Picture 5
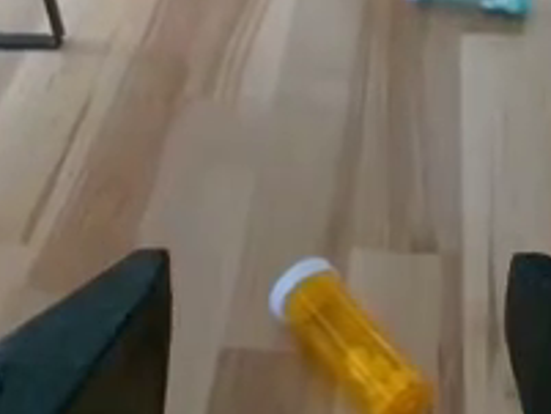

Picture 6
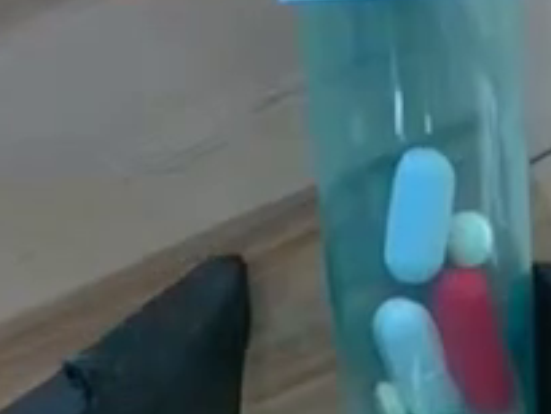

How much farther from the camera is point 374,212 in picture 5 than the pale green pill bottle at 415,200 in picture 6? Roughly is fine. 259 mm.
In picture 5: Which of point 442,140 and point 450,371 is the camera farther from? Point 442,140.
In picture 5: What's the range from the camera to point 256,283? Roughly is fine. 343 mm.
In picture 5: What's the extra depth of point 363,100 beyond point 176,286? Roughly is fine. 63 mm.
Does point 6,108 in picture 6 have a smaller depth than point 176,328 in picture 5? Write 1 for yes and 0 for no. 1
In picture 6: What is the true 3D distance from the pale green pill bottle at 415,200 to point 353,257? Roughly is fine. 11 mm.
